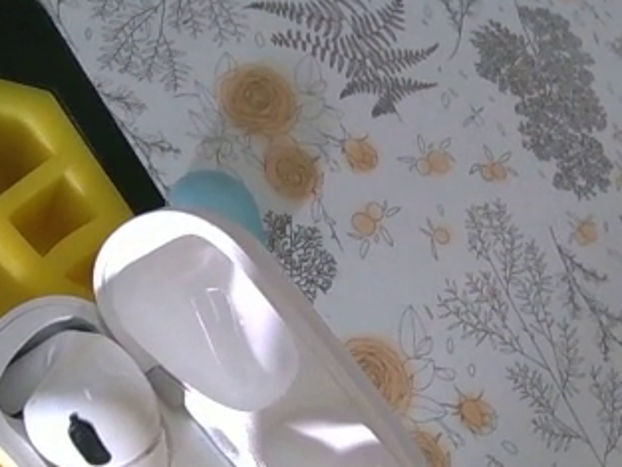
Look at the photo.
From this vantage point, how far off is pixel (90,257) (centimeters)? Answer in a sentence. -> From the lens, pixel (90,257) is about 11.1 centimeters away.
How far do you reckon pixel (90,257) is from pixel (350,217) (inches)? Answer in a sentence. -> Pixel (350,217) lies at a distance from pixel (90,257) of about 10.7 inches.
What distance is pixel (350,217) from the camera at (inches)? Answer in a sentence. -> The range from the camera to pixel (350,217) is 14.9 inches.
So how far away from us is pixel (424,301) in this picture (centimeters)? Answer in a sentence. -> Relative to the camera, pixel (424,301) sits at a depth of 37.3 centimeters.
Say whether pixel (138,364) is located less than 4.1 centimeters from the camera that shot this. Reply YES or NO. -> NO
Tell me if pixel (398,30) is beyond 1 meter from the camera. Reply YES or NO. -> NO
